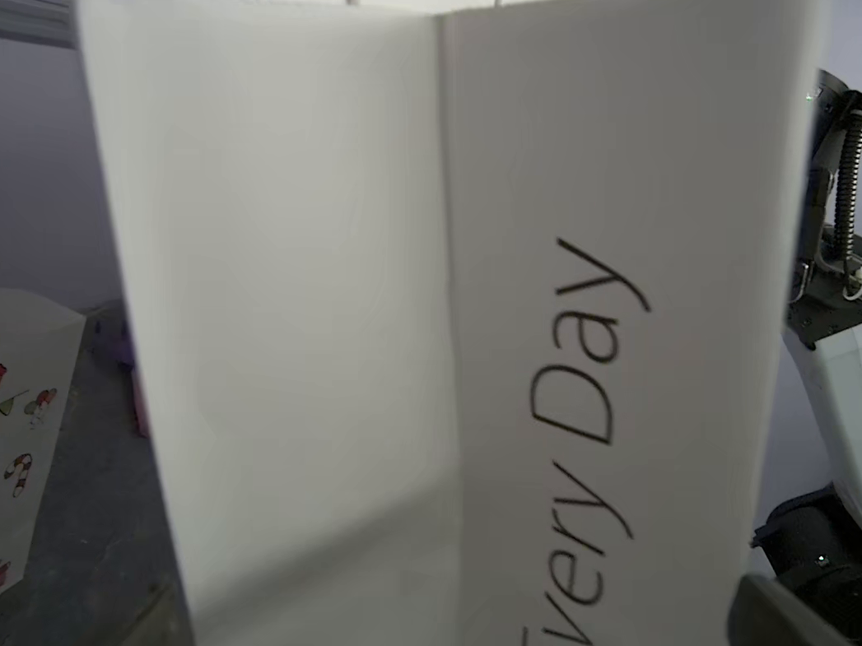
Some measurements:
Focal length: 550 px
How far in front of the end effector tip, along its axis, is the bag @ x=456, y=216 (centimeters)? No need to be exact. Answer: Roughly 4 cm
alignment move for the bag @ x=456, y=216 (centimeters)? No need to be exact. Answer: Right 0 cm and up 5 cm
